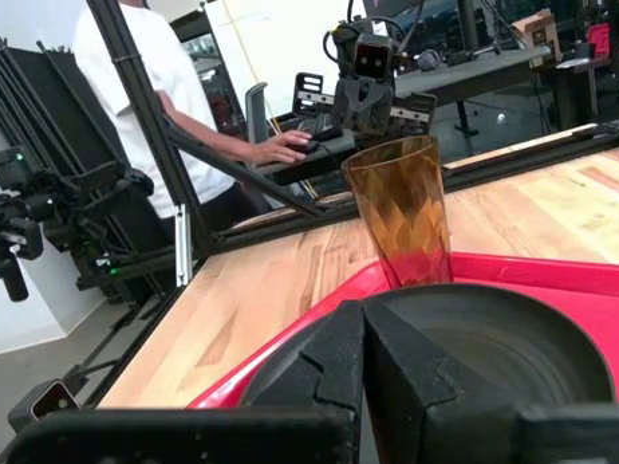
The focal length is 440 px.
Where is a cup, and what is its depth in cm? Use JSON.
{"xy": [393, 175], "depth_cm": 39.9}
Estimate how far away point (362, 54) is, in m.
0.559
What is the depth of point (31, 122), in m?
2.525
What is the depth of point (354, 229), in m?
0.711
